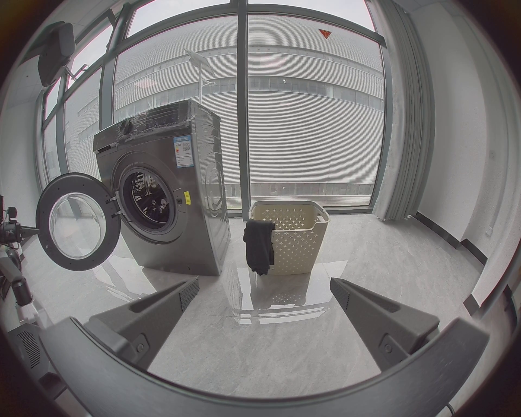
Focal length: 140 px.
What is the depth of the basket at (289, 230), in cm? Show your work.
Real size ≈ 41.6 cm
Edge pixels: (289, 200), (289, 274)
Size in pixels = 274 − 200 = 74 px
Depth = focal length × real size / size in pixels = 140 × 41.6 / 74 = 78.7 cm
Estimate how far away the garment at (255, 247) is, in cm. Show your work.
Real size ≈ 11.3 cm
Edge pixels: (246, 247), (272, 247)
Size in pixels = 272 − 246 = 26 px
Depth = focal length × real size / size in pixels = 140 × 11.3 / 26 = 60.8 cm
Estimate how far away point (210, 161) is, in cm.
60.7
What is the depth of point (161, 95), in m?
0.877
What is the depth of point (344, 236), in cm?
104.6
